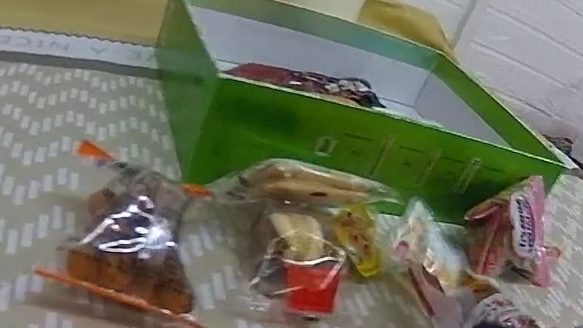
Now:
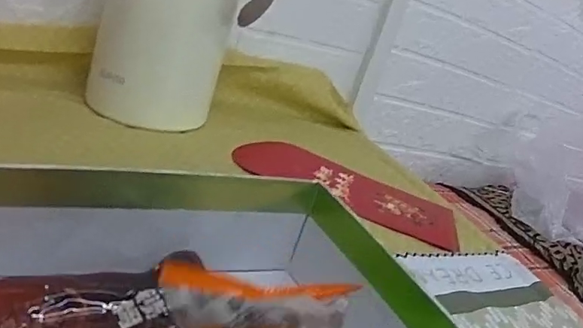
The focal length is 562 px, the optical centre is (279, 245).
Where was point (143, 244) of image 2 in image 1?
[337, 65]
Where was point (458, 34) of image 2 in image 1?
[540, 5]
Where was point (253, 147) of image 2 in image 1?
hidden
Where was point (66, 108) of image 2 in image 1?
hidden
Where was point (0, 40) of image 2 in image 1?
out of view
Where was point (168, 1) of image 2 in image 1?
out of view
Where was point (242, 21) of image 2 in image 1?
out of view
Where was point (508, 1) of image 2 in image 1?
out of view
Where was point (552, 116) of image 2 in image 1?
out of view
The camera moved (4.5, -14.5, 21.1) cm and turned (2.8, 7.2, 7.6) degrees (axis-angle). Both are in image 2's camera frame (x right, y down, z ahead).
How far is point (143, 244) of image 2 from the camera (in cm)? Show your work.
Same point in image 1: (337, 65)
Lens distortion: too large to triangulate
Depth ≈ 30.9 cm
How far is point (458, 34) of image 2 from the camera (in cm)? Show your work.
Same point in image 1: (540, 5)
Lens distortion: too large to triangulate
Depth ≈ 78.6 cm
